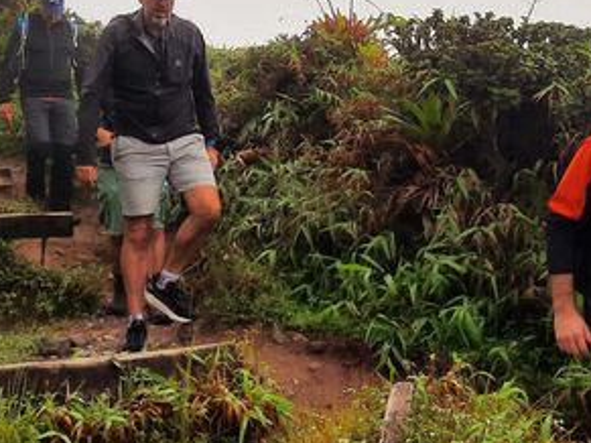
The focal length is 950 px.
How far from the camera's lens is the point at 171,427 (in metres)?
4.90

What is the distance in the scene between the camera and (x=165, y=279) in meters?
6.74

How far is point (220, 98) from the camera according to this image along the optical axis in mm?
10124

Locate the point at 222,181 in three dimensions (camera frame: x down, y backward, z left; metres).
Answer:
(-0.36, -8.61, 0.66)

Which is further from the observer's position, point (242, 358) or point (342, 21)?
point (342, 21)

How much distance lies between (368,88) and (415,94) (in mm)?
1254

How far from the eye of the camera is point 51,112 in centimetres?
977

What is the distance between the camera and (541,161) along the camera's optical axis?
7.10 m

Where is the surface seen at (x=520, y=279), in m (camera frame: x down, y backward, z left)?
(0.39, -6.39, -1.53)

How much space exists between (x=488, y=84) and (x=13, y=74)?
5.24 meters

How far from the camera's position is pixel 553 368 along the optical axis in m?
5.88

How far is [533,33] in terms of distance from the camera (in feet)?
25.6

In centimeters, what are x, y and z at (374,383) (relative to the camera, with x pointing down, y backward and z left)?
(102, -595, -50)

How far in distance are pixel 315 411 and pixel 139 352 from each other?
3.55 ft

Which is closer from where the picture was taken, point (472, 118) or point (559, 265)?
point (559, 265)

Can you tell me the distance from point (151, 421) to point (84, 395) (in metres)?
0.43

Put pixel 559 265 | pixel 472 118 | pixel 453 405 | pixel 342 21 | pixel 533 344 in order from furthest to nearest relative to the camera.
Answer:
pixel 342 21 → pixel 472 118 → pixel 533 344 → pixel 453 405 → pixel 559 265

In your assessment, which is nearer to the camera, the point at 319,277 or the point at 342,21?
the point at 319,277

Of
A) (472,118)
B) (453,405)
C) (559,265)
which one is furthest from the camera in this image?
(472,118)

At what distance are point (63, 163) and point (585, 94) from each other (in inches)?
203

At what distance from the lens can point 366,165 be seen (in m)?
7.76

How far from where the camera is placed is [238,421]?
494 centimetres

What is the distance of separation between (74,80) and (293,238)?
153 inches
